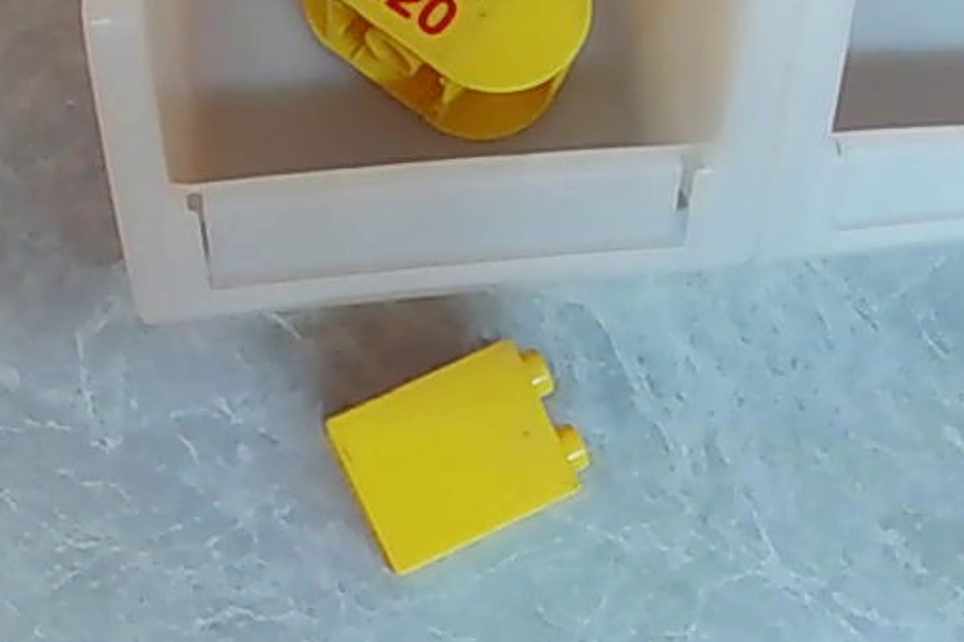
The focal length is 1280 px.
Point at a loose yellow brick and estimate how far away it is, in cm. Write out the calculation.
Pixel: (459, 453)
Opposite edges: (358, 501), (548, 411)
Apparent span = √((548 − 358)² + (501 − 411)²) = 210 px
Real span ≈ 3.9 cm
Depth = focal length × real span ÷ apparent span = 1280 × 3.9 ÷ 210 = 23.8 cm
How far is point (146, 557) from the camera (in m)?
0.246
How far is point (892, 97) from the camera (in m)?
0.299
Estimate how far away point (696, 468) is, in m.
0.273
